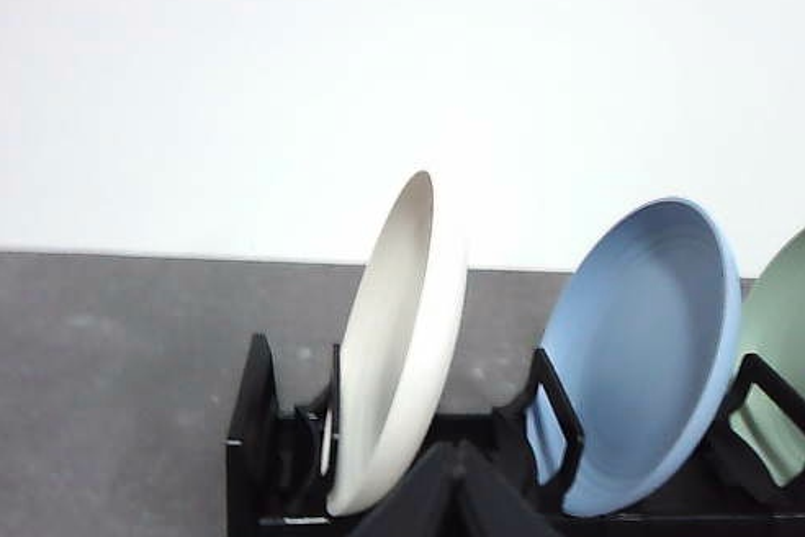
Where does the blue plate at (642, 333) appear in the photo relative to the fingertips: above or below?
above
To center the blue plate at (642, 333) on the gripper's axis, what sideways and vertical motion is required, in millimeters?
right: 119, then down: 104
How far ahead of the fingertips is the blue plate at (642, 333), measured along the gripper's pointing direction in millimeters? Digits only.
333
